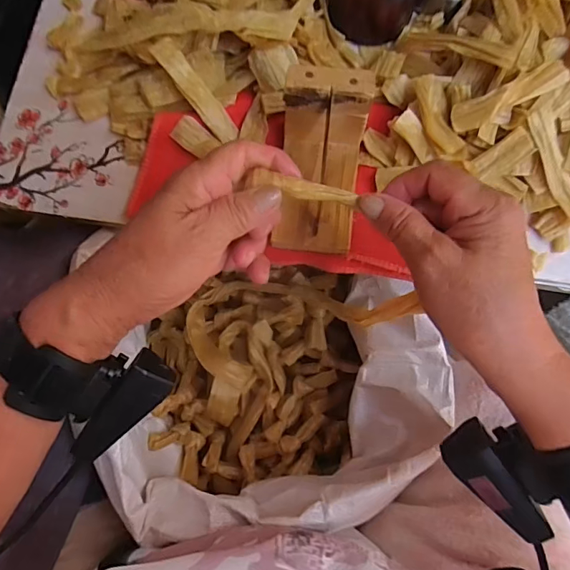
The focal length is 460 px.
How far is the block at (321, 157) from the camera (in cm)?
32.9
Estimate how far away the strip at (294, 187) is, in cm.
26.7
